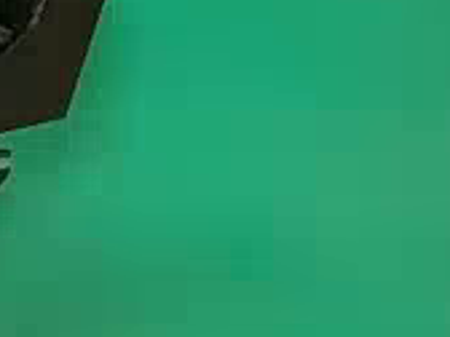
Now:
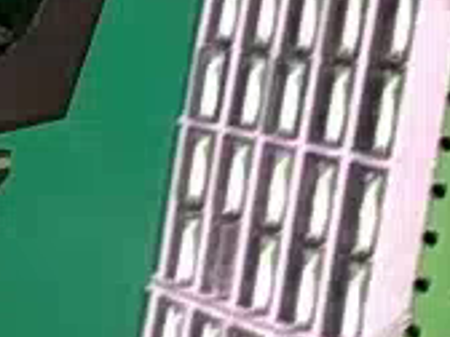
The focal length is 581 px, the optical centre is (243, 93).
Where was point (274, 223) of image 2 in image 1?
out of view
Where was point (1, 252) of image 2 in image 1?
[405, 119]
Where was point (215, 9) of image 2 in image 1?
out of view
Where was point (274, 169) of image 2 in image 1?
out of view
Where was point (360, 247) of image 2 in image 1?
out of view
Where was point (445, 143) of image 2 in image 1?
out of view
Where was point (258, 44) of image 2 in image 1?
out of view
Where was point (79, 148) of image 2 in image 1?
out of view
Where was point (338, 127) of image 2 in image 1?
out of view
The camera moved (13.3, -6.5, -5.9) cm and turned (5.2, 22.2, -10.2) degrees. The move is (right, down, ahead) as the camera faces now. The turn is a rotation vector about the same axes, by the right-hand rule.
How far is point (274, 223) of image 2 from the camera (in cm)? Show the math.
In image 1: out of view, so can't triangulate
Depth ≈ 52.0 cm
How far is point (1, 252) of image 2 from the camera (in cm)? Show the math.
In image 1: (405, 119)
Lens distortion: small
With the camera's turn undone = (405, 119) rotated by (-5.2, -22.2, 10.2) degrees = (165, 179)
Parallax in x = 165 - 1 = 164 px
Pixels from centre = 165 - 243 = -78 px
Depth = (focal length · move right - pixels from centre · move ahead) / parallax = (581 · 13.3 - (-78) · (-5.9)) / 164 = (7727.3 - 460.2) / 164 = 7267.1 / 164 = 44.3 cm
